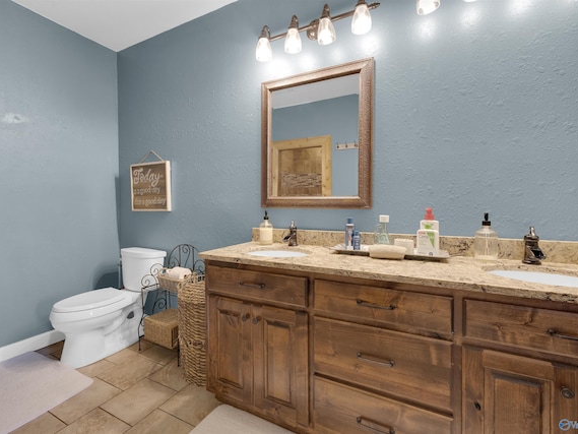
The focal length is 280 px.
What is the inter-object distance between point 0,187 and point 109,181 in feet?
2.54

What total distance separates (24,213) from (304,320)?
2264mm

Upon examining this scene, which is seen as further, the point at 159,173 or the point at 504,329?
the point at 159,173

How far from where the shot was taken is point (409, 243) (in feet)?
4.60

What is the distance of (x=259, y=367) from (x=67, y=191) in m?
2.17

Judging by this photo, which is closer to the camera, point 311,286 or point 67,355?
point 311,286

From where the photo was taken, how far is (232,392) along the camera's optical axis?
1420mm

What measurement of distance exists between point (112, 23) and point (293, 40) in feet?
5.39

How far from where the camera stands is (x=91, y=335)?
6.28 ft

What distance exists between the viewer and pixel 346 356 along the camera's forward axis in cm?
115

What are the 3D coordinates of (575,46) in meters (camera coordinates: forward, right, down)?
(1.28, 1.24, -0.74)

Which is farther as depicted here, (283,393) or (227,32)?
(227,32)

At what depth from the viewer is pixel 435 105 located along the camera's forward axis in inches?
58.7

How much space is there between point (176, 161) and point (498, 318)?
2.26 m

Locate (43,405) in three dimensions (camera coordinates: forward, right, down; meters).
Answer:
(1.50, -1.38, 1.05)

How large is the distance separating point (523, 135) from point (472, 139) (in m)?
0.19

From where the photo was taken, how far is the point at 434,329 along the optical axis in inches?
39.5

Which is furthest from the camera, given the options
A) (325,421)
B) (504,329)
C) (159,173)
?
(159,173)

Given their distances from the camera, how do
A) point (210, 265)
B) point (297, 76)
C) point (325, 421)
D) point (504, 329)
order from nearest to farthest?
point (504, 329), point (325, 421), point (210, 265), point (297, 76)

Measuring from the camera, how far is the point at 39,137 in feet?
6.83

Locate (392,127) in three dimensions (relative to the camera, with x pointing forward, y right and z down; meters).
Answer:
(1.58, 0.57, -0.49)

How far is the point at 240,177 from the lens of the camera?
201cm

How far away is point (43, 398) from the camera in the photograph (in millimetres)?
1543
